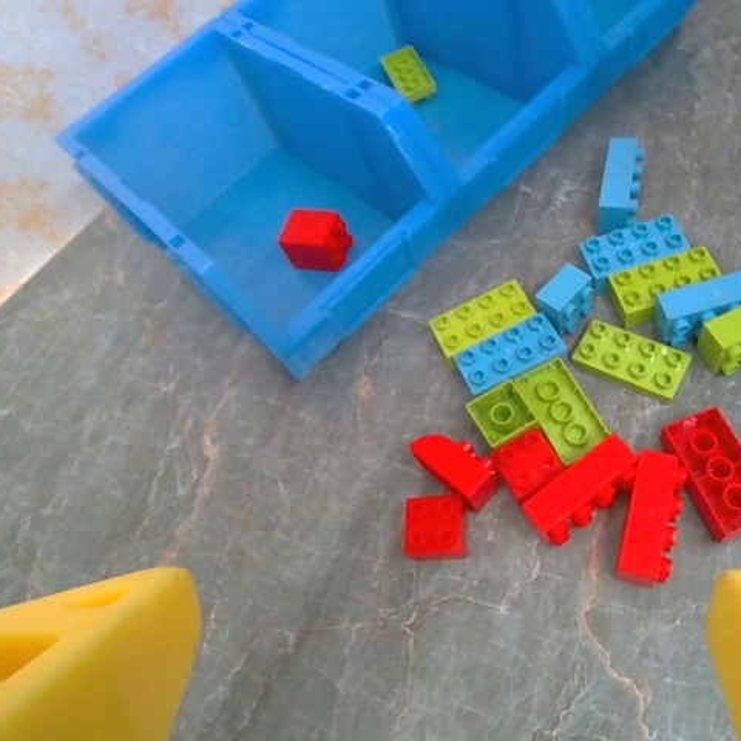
### If the small red studded plastic brick @ (436, 517) were pushed straight away from the red lego @ (734, 497), which way would it move from the camera's view, left or right?
left

### Sweeping your eyes right to left across the picture, which one do you see second, the small red studded plastic brick @ (436, 517) or the red lego @ (734, 497)?
the small red studded plastic brick

